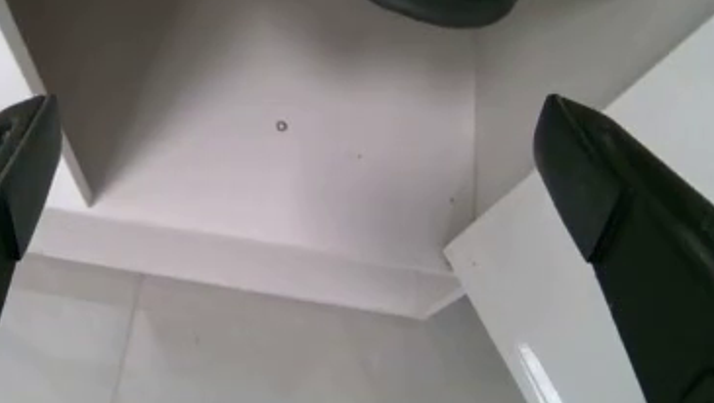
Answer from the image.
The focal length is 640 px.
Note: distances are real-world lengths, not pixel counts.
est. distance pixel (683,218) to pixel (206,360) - 51.4 cm.
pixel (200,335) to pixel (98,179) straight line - 18.4 cm.
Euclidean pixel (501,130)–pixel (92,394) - 39.9 cm.
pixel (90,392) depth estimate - 53.7 cm.
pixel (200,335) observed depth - 56.2 cm.
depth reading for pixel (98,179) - 44.7 cm.
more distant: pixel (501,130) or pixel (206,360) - Pixel (206,360).
